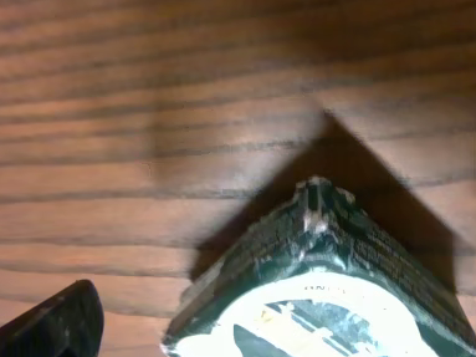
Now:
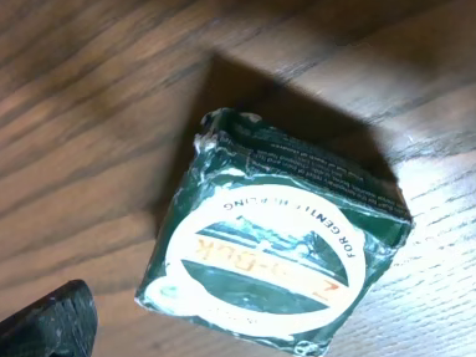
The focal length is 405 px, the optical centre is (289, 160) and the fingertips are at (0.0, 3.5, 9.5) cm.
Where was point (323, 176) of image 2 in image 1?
[413, 285]
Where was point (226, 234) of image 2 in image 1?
[293, 313]
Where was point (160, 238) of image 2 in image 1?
[219, 294]
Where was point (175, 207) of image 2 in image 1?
[255, 273]
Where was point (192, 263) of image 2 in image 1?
[243, 329]
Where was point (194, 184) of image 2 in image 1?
[288, 259]
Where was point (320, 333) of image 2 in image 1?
out of view
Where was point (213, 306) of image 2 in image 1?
out of view
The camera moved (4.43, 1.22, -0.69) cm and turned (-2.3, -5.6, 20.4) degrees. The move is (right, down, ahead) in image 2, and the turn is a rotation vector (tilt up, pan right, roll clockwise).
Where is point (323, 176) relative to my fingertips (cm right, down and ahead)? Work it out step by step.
In image 1: (413, 285)
Lens distortion: small
With the camera's turn undone = (413, 285) rotated by (2.3, 5.6, -20.4) degrees = (490, 213)
Parallax in x = 490 - 323 = 167 px
Pixels from centre = 490 - 289 = 201 px
Depth = (focal length × move right - pixels from centre × move ahead) / parallax = (405 × 4.43 - 201 × (-0.69)) / 167 = (1794.15 - (-138.69)) / 167 = 1932.84 / 167 = 11.6 cm
Right of the camera = (x - centre x) × depth / focal length = (323 - 289) × 11.6 / 405 = 1.0 cm
Down from the camera = (y - centre y) × depth / focal length = (176 - 160) × 11.6 / 405 = 0.5 cm
From the fingertips = (right, down, depth) - fingertips = (1.0, 0.5, 11.6) - (0.0, 3.5, 9.5) = (1.0, -3.0, 2.1) cm
Would closing now pinch that exact spot? no
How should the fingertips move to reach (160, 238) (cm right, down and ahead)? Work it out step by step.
In image 1: (219, 294)
Lens distortion: small
With the camera's turn undone = (219, 294) rotated by (2.3, 5.6, -20.4) degrees = (306, 284)
Parallax in x = 306 - 160 = 146 px
Pixels from centre = 306 - 289 = 17 px
Depth = (focal length × move right - pixels from centre × move ahead) / parallax = (405 × 4.43 - 17 × (-0.69)) / 146 = (1794.15 - (-11.73)) / 146 = 1805.88 / 146 = 12.4 cm
Right of the camera = (x - centre x) × depth / focal length = (160 - 289) × 12.4 / 405 = -3.9 cm
Down from the camera = (y - centre y) × depth / focal length = (238 - 160) × 12.4 / 405 = 2.4 cm
From the fingertips = (right, down, depth) - fingertips = (-3.9, 2.4, 12.4) - (0.0, 3.5, 9.5) = (-3.9, -1.1, 2.9) cm
Would closing now pinch that exact spot? no
